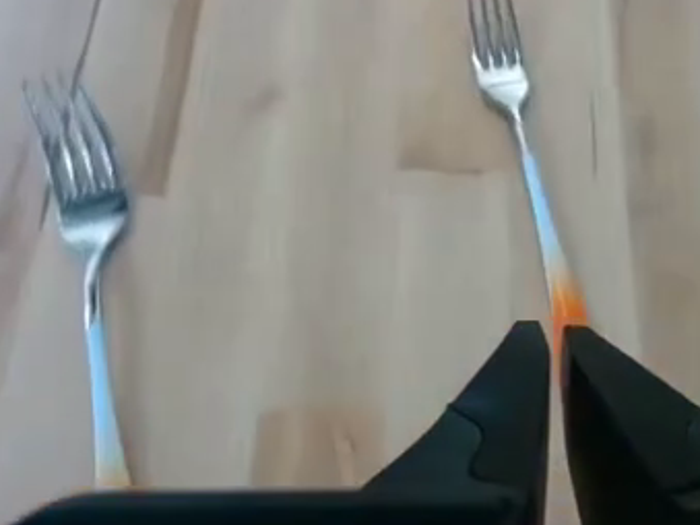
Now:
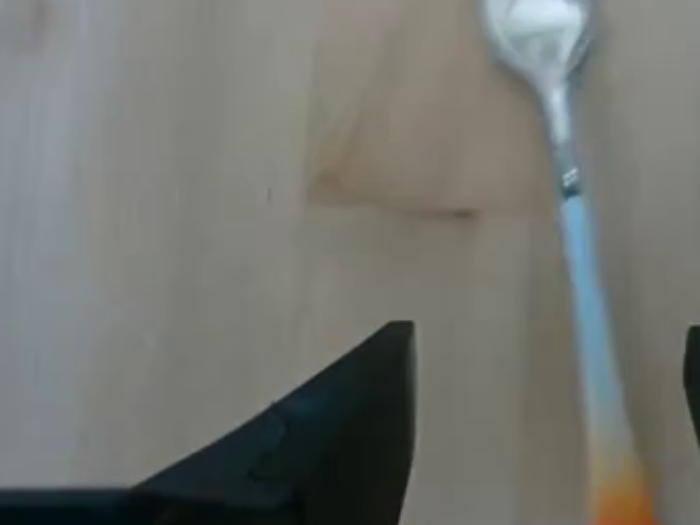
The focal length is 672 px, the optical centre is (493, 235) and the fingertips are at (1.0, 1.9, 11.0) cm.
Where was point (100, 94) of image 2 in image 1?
[300, 125]
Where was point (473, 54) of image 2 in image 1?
[475, 99]
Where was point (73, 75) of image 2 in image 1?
[287, 117]
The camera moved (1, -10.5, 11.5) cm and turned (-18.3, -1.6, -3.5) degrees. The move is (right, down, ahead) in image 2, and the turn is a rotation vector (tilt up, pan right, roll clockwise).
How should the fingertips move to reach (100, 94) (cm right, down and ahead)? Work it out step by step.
Match in image 1: (300, 125)
Lens distortion: small
Corrected for the turn = (300, 125) rotated by (18.3, 1.6, 3.5) degrees = (314, -127)
Parallax in y = -127 - 94 = -221 px
Pixels from centre = -127 - 235 = -362 px
Depth = (focal length × move down - pixels from centre × move ahead) / parallax = (672 × (-10.5) - (-362) × 11.5) / (-221) = (-7056 - (-4163)) / (-221) = -2893 / (-221) = 13.1 cm
Right of the camera = (x - centre x) × depth / focal length = (100 - 493) × 13.1 / 672 = -7.7 cm
Down from the camera = (y - centre y) × depth / focal length = (94 - 235) × 13.1 / 672 = -2.7 cm
From the fingertips = (right, down, depth) - fingertips = (-7.7, -2.7, 13.1) - (1.0, 1.9, 11.0) = (-8.7, -4.6, 2.1) cm
Would closing now pinch that exact spot? no
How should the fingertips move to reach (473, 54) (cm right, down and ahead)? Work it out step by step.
Match in image 1: (475, 99)
Lens distortion: small
Corrected for the turn = (475, 99) rotated by (18.3, 1.6, 3.5) degrees = (509, -149)
Parallax in y = -149 - 54 = -203 px
Pixels from centre = -149 - 235 = -384 px
Depth = (focal length × move down - pixels from centre × move ahead) / parallax = (672 × (-10.5) - (-384) × 11.5) / (-203) = (-7056 - (-4416)) / (-203) = -2640 / (-203) = 13.0 cm
Right of the camera = (x - centre x) × depth / focal length = (473 - 493) × 13.0 / 672 = -0.4 cm
Down from the camera = (y - centre y) × depth / focal length = (54 - 235) × 13.0 / 672 = -3.5 cm
From the fingertips = (right, down, depth) - fingertips = (-0.4, -3.5, 13.0) - (1.0, 1.9, 11.0) = (-1.4, -5.4, 2.0) cm
Would closing now pinch that exact spot? no
